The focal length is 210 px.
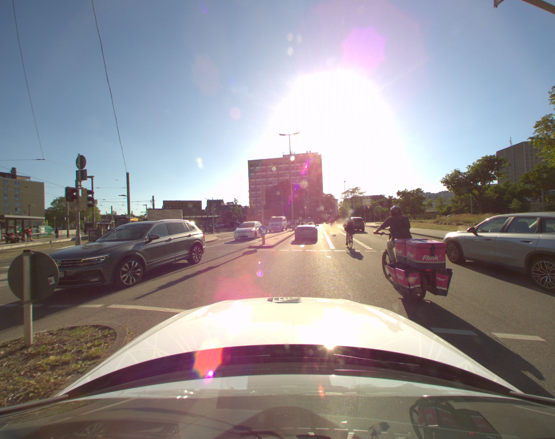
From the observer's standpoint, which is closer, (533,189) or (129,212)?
(129,212)

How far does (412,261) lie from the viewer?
3647 mm

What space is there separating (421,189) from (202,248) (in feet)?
289

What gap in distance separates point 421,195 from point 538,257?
8434cm

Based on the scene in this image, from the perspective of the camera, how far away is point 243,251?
1022 centimetres

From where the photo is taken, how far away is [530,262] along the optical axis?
15.0 feet

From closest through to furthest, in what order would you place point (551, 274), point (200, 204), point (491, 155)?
point (551, 274) → point (491, 155) → point (200, 204)

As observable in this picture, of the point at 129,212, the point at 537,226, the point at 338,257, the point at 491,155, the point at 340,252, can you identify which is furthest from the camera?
the point at 491,155

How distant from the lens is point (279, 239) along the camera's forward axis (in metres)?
14.9

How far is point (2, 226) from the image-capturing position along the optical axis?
833 inches

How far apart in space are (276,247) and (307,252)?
7.53ft

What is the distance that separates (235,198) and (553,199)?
10054 cm

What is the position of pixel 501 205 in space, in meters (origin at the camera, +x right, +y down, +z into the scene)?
(79.73, -4.76, 75.20)

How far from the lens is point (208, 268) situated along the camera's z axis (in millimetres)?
6848

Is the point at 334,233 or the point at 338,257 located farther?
the point at 334,233

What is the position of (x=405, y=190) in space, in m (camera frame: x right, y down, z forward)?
(46.95, -10.35, 78.94)

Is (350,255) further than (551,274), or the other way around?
(350,255)

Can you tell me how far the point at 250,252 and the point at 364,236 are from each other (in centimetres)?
1100

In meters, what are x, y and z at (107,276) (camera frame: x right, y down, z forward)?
(-3.99, 1.32, 4.75)

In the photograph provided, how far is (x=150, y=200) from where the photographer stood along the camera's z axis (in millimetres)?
39143

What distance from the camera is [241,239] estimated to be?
58.3 ft

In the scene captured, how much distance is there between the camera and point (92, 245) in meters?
5.35

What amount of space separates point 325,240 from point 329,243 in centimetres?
197
